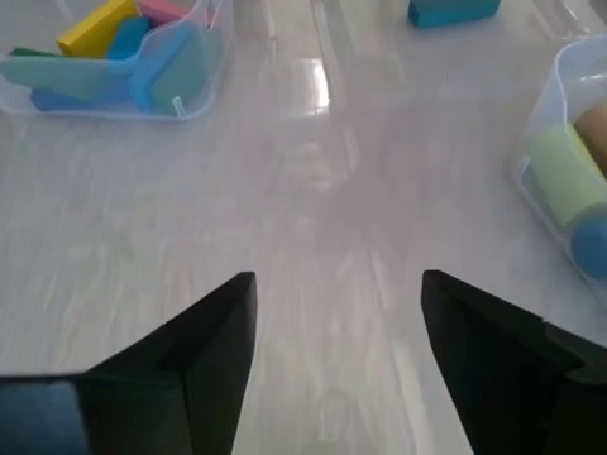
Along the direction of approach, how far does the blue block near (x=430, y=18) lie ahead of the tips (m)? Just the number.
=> 0.301
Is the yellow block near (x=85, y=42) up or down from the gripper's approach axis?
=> up
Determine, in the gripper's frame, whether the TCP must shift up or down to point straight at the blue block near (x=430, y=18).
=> up
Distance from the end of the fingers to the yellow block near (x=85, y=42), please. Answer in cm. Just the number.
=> 31.8
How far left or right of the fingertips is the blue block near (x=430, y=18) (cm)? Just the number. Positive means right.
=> +10.5
